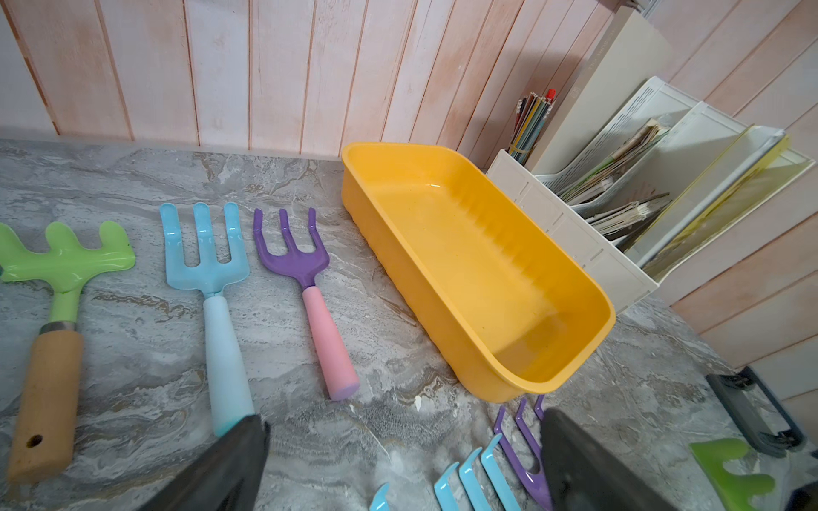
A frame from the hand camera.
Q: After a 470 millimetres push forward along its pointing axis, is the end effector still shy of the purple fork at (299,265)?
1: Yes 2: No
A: 2: No
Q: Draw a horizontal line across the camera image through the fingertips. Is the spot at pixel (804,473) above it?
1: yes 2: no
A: 2: no
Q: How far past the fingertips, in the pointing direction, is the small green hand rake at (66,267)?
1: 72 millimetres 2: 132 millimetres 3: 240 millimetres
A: 2: 132 millimetres
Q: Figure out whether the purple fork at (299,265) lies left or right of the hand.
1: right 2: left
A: 2: left
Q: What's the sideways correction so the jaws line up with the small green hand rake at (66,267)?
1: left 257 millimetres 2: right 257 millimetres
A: 1: left 257 millimetres
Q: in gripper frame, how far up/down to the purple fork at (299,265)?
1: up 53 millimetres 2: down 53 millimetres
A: 2: down 53 millimetres
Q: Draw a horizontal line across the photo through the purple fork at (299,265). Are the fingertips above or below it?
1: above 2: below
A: 2: below
